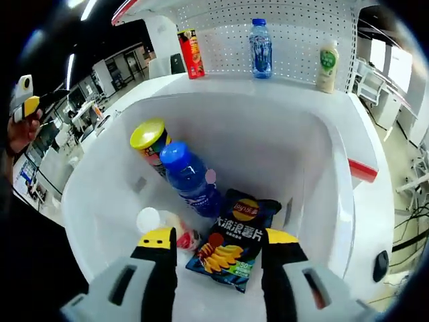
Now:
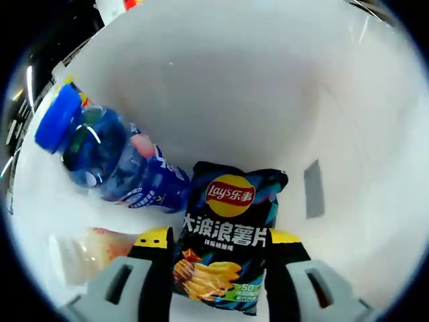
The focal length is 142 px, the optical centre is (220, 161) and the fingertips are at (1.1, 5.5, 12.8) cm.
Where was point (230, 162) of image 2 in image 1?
[249, 192]
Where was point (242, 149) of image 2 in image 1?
[257, 186]
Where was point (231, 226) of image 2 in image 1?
[242, 226]
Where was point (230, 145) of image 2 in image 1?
[251, 183]
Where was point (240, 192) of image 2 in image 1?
[251, 209]
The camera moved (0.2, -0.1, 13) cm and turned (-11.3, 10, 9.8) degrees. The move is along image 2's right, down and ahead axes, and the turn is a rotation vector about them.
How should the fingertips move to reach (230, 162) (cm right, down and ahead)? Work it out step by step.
Match in image 1: (249, 192)
Lens distortion: small
Corrected for the turn = (249, 192) rotated by (11.3, -10, -9.8) degrees = (226, 160)
Parallax in x = 226 - 230 = -4 px, too small to triangulate
Depth by eye ~ 18.1 cm
Right of the camera = (x - centre x) * depth / focal length = (230 - 220) * 18.1 / 142 = 1.3 cm
Down from the camera = (y - centre y) * depth / focal length = (162 - 161) * 18.1 / 142 = 0.1 cm
From the fingertips = (right, down, depth) - fingertips = (1.3, 0.1, 18.1) - (1.1, 5.5, 12.8) = (0.2, -5.4, 5.3) cm
If I closed now, would that point be between the fingertips? no
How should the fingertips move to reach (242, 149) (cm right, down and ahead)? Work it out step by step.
Match in image 1: (257, 186)
Lens distortion: too large to triangulate
Depth by eye ~ 15.9 cm
Right of the camera = (x - centre x) * depth / focal length = (242 - 220) * 15.9 / 142 = 2.5 cm
Down from the camera = (y - centre y) * depth / focal length = (149 - 161) * 15.9 / 142 = -1.3 cm
From the fingertips = (right, down, depth) - fingertips = (2.5, -1.3, 15.9) - (1.1, 5.5, 12.8) = (1.4, -6.8, 3.1) cm
If I closed now, would that point be between the fingertips? no
